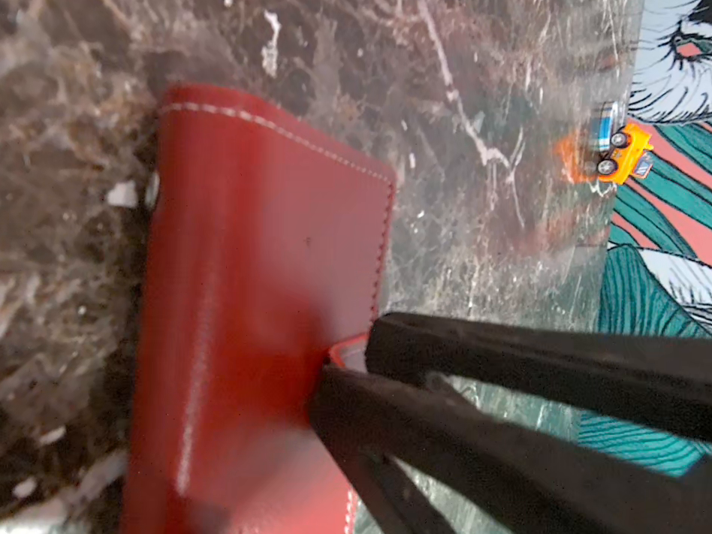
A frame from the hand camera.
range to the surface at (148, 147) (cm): 8.5
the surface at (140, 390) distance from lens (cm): 7.9
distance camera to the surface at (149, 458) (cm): 7.8
